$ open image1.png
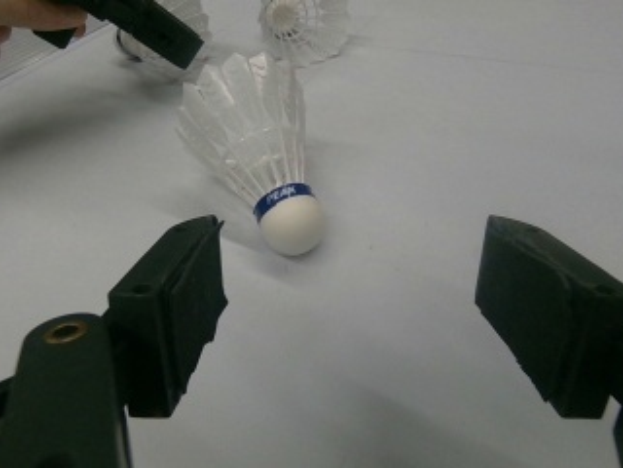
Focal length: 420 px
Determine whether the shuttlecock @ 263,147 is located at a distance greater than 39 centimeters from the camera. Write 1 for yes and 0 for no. 0
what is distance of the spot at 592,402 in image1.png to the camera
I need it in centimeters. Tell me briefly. Around 7.0 centimeters.
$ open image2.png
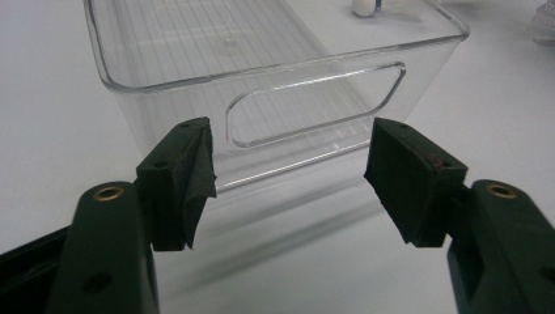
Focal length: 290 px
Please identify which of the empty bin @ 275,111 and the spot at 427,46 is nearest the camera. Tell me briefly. Pretty sure it's the spot at 427,46.
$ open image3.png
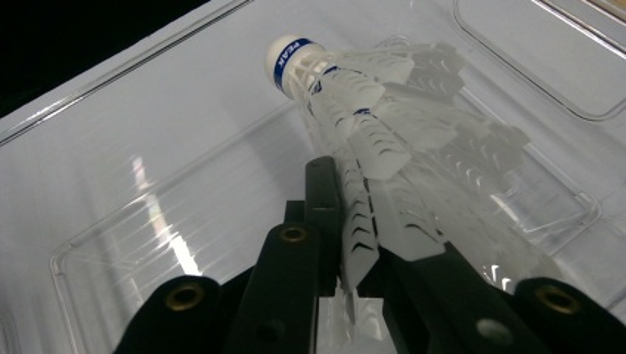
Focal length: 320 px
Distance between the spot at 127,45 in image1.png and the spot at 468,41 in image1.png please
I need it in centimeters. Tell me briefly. Straight line: 24.8 centimeters.
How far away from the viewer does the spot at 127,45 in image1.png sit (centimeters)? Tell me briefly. 31.8 centimeters from the camera.
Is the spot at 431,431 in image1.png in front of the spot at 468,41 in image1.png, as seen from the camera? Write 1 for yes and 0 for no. 1
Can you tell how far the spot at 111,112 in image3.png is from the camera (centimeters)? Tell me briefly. 22.2 centimeters or so.
